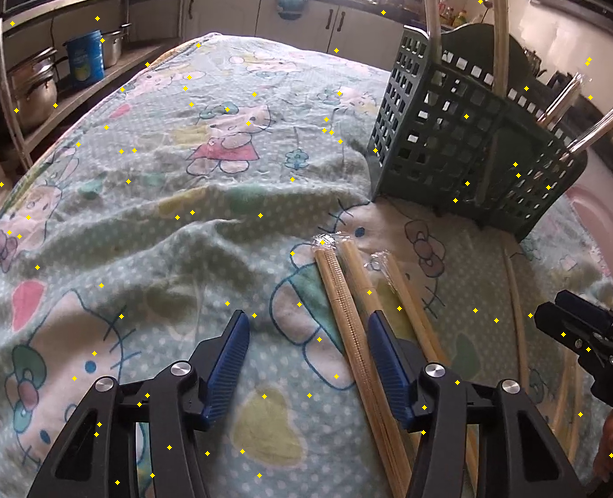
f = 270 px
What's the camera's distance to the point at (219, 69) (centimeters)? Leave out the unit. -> 30.0
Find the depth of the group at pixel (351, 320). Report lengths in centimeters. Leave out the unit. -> 12.6
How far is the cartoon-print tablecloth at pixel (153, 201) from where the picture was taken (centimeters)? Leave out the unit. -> 14.2
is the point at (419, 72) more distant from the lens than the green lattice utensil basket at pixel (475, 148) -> Nope.
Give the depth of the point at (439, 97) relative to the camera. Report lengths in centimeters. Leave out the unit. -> 12.7
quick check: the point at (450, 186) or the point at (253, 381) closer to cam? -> point at (253, 381)
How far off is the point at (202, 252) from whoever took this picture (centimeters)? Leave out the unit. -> 12.9
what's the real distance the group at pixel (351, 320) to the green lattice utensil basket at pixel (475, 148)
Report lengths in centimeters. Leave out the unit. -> 14.0
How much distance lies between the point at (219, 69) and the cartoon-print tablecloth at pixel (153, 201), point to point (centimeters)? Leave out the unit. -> 27.2
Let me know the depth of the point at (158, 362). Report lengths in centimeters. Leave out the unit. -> 9.6
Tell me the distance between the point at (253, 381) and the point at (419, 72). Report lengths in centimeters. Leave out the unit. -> 17.9
